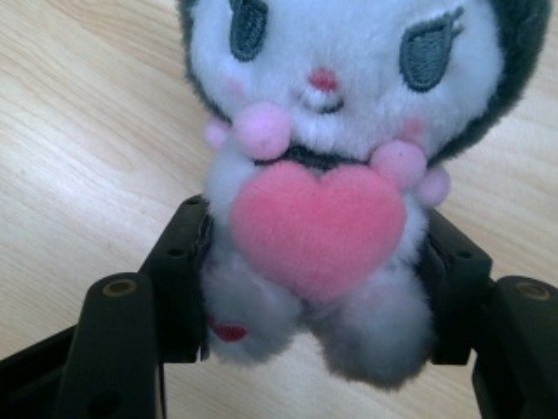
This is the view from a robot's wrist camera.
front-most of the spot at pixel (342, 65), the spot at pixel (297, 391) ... spot at pixel (342, 65)
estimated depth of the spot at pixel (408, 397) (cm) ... 20.1
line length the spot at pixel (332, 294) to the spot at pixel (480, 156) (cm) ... 15.7
